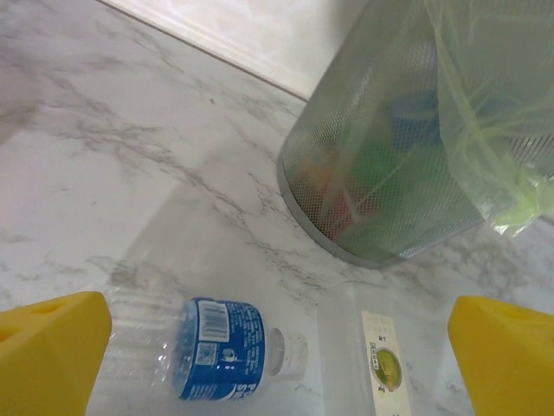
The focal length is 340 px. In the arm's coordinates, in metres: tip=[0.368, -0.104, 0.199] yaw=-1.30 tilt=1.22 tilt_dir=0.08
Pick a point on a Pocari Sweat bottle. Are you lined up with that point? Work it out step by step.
Pocari Sweat bottle: at (199, 348)
Going straight down, the gripper lands at: (151, 399)
Error right in the picture ≈ 0.012 m
Error up in the picture ≈ 0.020 m
Picture right, in the arm's axes = (cos(yaw), sin(yaw)) = (cos(-1.30), sin(-1.30)) = (0.267, -0.964)
Picture up, in the arm's axes = (-sin(yaw), cos(yaw)) = (0.964, 0.267)
Move = error right × picture right + error up × picture up = 0.012 × (0.267, -0.964) + 0.020 × (0.964, 0.267) = (0.022, -0.006) m
Goal = tip + move = (0.368, -0.104) + (0.022, -0.006) = (0.390, -0.110) m
Length of the move = √(0.022² + (-0.006)²) = 0.023 m
Lined up (within 0.02 m)? 0.023 ≥ 0.02, so no
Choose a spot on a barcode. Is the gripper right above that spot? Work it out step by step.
Barcode: at (214, 316)
Going straight down, the gripper lands at: (151, 399)
Error right in the picture ≈ 0.019 m
Error up in the picture ≈ 0.041 m
Picture right, in the arm's axes = (cos(yaw), sin(yaw)) = (cos(-1.30), sin(-1.30)) = (0.267, -0.964)
Picture up, in the arm's axes = (-sin(yaw), cos(yaw)) = (0.964, 0.267)
Move = error right × picture right + error up × picture up = 0.019 × (0.267, -0.964) + 0.041 × (0.964, 0.267) = (0.045, -0.007) m
Goal = tip + move = (0.368, -0.104) + (0.045, -0.007) = (0.413, -0.111) m
Length of the move = √(0.045² + (-0.007)²) = 0.046 m
Lined up (within 0.02 m)? 0.046 ≥ 0.02, so no
